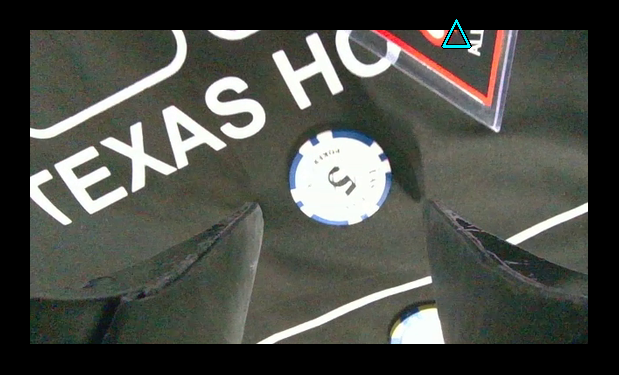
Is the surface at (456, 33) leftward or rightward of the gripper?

Right

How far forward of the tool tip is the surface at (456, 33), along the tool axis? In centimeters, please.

Roughly 3.0 centimetres

